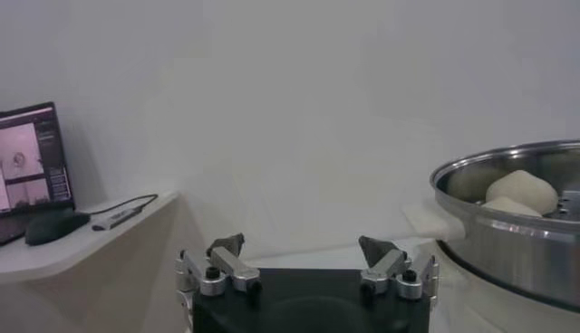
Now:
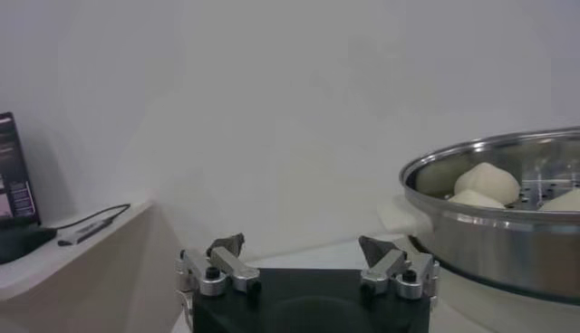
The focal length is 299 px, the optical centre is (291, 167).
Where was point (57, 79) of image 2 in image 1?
[96, 71]
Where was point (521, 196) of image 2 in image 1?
[559, 207]
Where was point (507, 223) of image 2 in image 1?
[545, 233]
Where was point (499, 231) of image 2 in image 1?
[537, 240]
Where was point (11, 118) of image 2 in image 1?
[52, 108]
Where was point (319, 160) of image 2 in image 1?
[344, 160]
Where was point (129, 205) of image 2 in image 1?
[157, 196]
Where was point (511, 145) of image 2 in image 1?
[551, 153]
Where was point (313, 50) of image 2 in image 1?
[343, 49]
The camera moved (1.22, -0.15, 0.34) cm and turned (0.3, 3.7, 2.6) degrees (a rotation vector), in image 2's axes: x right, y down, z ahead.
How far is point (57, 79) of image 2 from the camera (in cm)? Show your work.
Same point in image 1: (96, 71)
Lens distortion: small
Corrected for the turn = (96, 71) rotated by (-0.3, -3.7, -2.6) degrees = (63, 78)
Disparity in x = 63 − 57 = 6 px, too small to triangulate
Estimated depth ≈ 66.4 cm
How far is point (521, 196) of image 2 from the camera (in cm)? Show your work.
Same point in image 1: (559, 207)
Lens distortion: small
Corrected for the turn = (559, 207) rotated by (-0.3, -3.7, -2.6) degrees = (528, 195)
Disparity in x = 528 − 521 = 7 px, too small to triangulate
Estimated depth ≈ 40.6 cm
